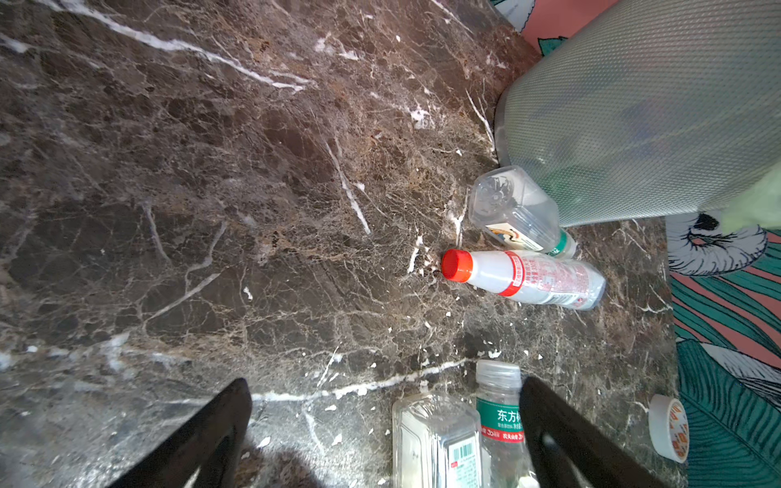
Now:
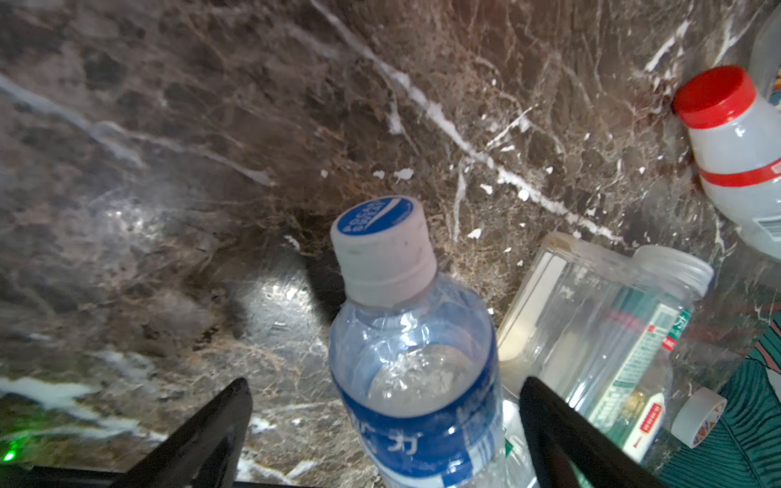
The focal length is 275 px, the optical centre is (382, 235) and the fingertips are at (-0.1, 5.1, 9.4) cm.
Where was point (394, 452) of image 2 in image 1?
out of view
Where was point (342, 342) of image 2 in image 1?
out of view
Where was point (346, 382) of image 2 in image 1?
out of view
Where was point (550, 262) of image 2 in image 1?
[410, 417]
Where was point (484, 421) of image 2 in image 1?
out of view
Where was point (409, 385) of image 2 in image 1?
out of view
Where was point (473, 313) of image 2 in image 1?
out of view
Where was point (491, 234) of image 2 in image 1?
[351, 430]
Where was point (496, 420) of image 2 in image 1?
out of view
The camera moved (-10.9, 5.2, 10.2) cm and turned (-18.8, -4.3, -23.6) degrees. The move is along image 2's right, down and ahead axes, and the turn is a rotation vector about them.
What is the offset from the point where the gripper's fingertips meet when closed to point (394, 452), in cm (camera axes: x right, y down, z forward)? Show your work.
Same point in image 1: out of view, so can't triangulate
Depth by eye ≈ 8.6 cm
Right of the camera ≈ 0.4 cm
Down from the camera ≈ 6.4 cm
Offset = (right, down, depth) − fingertips = (0.4, 6.4, 8.6) − (-0.1, 5.1, 9.4) = (0.5, 1.3, -0.8) cm
Between the fingers? yes
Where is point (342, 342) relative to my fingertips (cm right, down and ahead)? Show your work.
Same point in image 1: out of view, so can't triangulate
Depth by eye ≈ 9.4 cm
Right of the camera ≈ -1.4 cm
Down from the camera ≈ 3.4 cm
Offset = (right, down, depth) − fingertips = (-1.4, 3.4, 9.4) − (-0.1, 5.1, 9.4) = (-1.3, -1.7, 0.0) cm
Between the fingers? maybe
